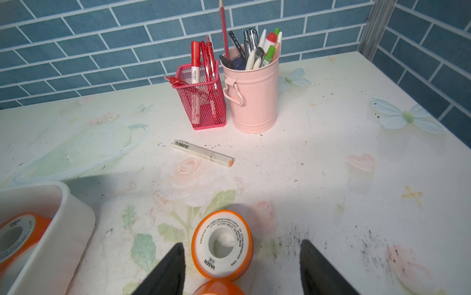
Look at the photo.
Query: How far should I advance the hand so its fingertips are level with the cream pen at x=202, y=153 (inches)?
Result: 8.2 inches
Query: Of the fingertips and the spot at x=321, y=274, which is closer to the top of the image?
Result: the fingertips
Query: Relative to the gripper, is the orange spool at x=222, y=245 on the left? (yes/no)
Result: yes
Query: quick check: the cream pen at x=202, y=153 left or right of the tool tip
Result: left
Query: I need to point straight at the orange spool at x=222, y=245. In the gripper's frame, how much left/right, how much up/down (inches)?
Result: left by 0.9 inches, then down by 4.4 inches
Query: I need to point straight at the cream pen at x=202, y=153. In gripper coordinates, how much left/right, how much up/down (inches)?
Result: left by 2.7 inches, then down by 2.0 inches
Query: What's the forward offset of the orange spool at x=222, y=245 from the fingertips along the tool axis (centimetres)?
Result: 8.1 centimetres
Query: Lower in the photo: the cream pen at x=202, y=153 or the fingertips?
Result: the fingertips
